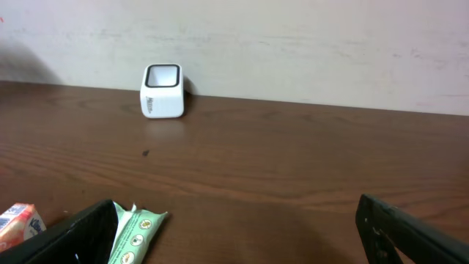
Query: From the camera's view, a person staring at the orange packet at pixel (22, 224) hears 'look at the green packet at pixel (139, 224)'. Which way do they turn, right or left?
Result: Right.
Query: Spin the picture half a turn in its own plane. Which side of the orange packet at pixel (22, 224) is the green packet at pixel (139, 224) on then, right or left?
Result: Left.
